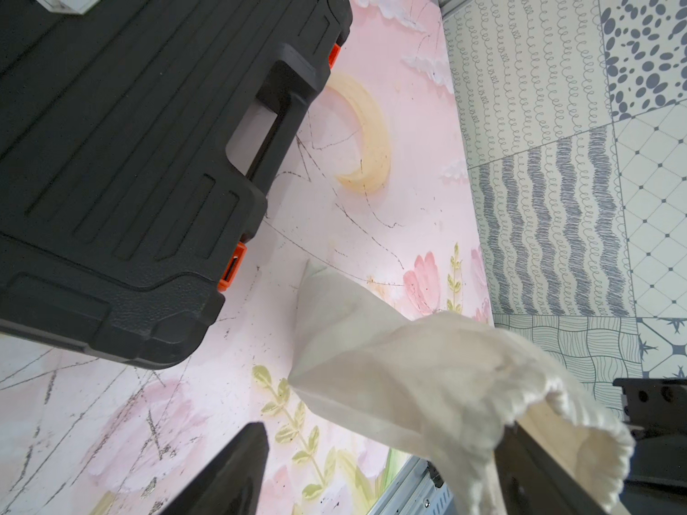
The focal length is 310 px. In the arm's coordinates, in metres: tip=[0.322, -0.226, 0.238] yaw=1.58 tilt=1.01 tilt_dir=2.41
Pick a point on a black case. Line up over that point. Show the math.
Black case: at (106, 208)
Spot straight below the gripper: (177, 374)
Error right in the image ~ -0.063 m
Error up in the image ~ 0.090 m
Image right, in the arm's axes = (cos(yaw), sin(yaw)) = (cos(1.58), sin(1.58)) = (-0.009, 1.000)
Image up, in the arm's axes = (-sin(yaw), cos(yaw)) = (-1.000, -0.009)
Move = error right * image right + error up * image up = -0.063 * (-0.009, 1.000) + 0.090 * (-1.000, -0.009) = (-0.089, -0.064) m
New position = tip + move = (0.322, -0.226) + (-0.089, -0.064) = (0.233, -0.290) m
Length of the move = sqrt((-0.089)**2 + (-0.064)**2) = 0.110 m
Lined up already (within 0.02 m)? 0.110 >= 0.02, so no
